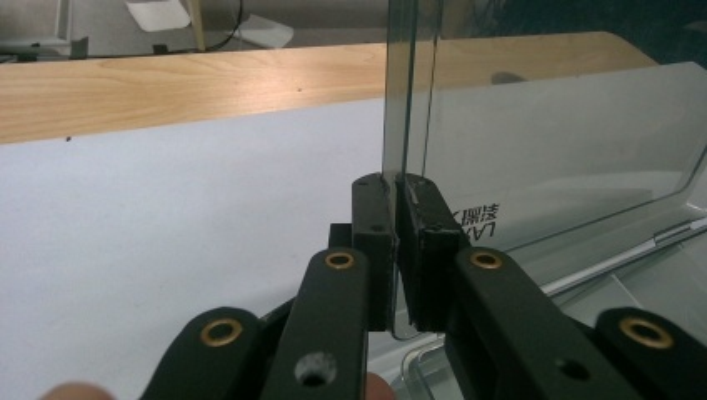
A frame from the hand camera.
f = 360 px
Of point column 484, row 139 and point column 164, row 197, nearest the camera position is point column 484, row 139.
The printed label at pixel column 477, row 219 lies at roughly 138 mm from the camera.
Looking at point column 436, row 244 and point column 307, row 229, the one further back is point column 307, row 229.
